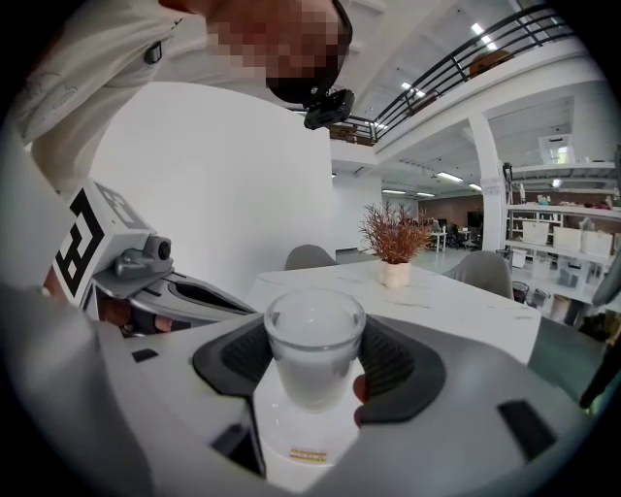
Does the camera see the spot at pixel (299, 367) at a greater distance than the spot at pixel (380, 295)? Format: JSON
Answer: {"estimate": false}
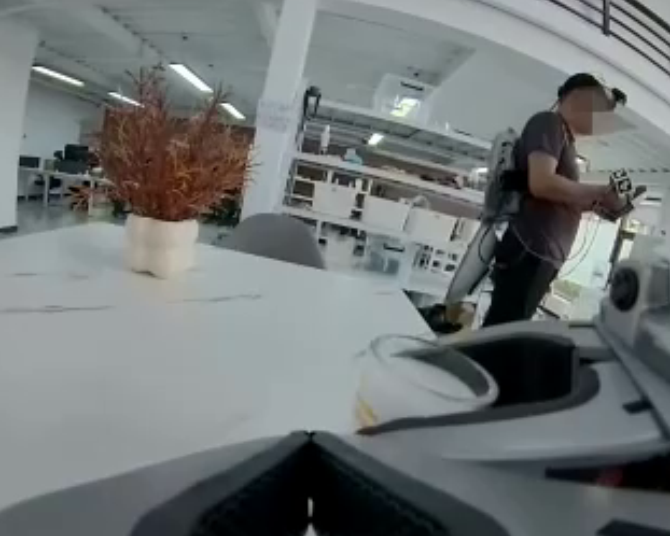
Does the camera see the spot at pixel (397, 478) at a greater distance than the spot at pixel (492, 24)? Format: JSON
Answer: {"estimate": false}
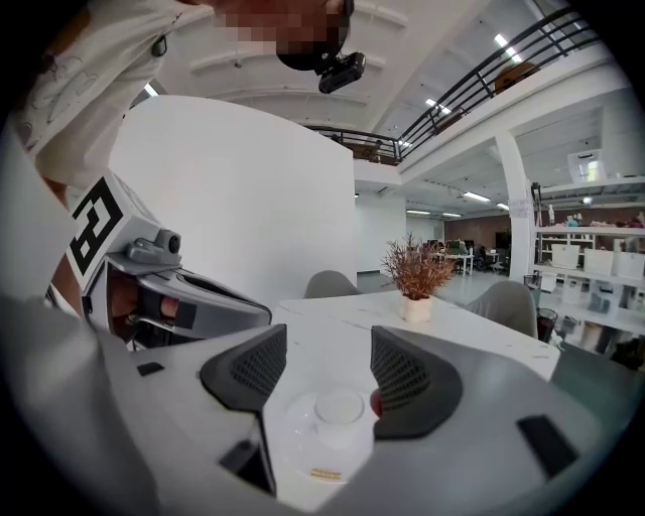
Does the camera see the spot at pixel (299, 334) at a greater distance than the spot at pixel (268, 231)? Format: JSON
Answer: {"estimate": false}
